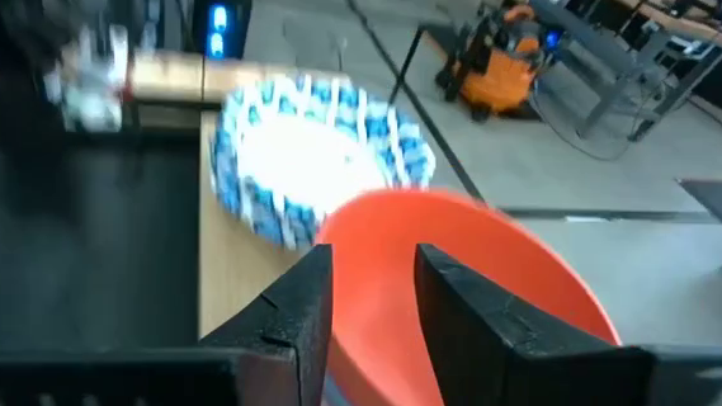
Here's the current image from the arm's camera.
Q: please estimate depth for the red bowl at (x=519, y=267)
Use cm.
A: 22.9cm
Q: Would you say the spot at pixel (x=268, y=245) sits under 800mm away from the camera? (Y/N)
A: Y
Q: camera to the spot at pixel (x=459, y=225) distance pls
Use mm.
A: 237mm
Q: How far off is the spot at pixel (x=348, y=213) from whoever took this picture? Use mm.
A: 209mm
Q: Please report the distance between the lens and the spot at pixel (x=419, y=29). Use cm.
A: 320.7cm
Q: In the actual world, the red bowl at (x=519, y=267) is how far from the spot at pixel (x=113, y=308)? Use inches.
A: 11.2in
